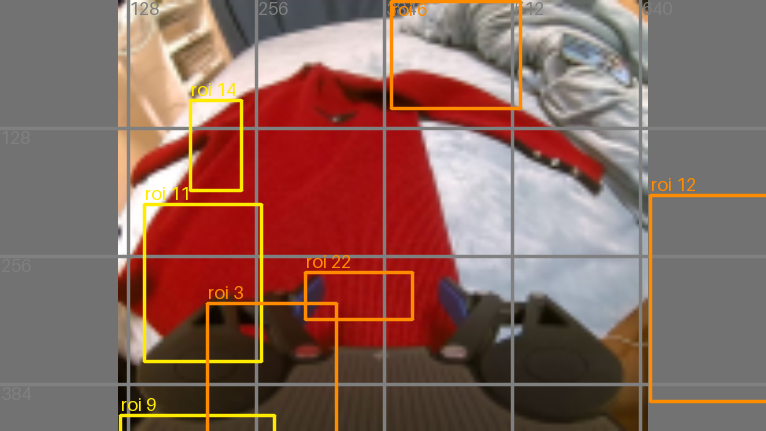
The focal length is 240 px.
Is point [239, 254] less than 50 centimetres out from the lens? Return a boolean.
True

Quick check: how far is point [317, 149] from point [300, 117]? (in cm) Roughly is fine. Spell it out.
Nine centimetres

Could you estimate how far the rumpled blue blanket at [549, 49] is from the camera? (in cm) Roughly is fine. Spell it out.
Thirty-two centimetres

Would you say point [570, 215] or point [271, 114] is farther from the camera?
Point [271, 114]

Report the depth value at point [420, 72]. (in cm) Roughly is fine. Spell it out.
Forty centimetres

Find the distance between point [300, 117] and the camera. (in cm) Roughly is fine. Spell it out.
Thirty-eight centimetres

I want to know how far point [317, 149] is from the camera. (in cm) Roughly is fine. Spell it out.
Thirty-four centimetres

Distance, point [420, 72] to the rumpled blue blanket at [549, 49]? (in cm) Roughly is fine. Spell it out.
Twenty-eight centimetres

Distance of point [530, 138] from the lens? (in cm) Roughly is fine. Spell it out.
Thirty-three centimetres

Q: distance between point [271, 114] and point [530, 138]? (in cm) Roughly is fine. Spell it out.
Forty-four centimetres

